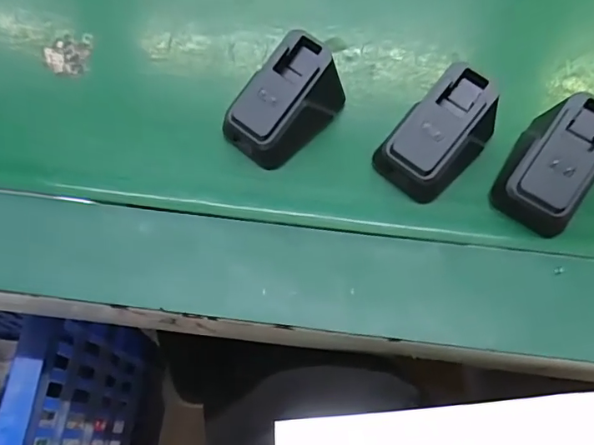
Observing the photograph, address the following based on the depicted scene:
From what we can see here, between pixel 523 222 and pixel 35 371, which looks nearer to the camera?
pixel 523 222

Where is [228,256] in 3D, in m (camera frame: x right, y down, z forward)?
(-0.034, 0.017, 0.248)

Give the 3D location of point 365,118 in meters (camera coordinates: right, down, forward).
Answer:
(0.046, -0.070, 0.335)

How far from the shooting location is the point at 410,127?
0.26 m

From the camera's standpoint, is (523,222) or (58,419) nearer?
(523,222)

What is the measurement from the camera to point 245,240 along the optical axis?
25.1 cm

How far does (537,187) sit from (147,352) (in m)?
0.49

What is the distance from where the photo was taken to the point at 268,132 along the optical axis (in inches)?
10.27

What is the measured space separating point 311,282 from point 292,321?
0.068ft

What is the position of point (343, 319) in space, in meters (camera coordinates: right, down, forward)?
(0.022, 0.047, 0.239)

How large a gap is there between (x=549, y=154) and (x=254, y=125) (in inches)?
5.99

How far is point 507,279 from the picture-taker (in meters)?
0.25

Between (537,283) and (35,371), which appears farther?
(35,371)

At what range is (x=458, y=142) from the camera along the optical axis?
0.26 metres

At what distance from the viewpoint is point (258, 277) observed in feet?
0.80

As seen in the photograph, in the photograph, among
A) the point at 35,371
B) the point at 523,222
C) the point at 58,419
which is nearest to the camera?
the point at 523,222

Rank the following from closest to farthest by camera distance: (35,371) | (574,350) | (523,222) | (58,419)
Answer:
(574,350) → (523,222) → (35,371) → (58,419)

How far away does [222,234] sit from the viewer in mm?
252

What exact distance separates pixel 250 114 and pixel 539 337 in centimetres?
18.5

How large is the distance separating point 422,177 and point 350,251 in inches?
2.17

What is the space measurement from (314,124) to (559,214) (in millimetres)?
137

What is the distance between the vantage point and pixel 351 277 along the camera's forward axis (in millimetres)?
244

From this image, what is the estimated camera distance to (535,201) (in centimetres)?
25.4
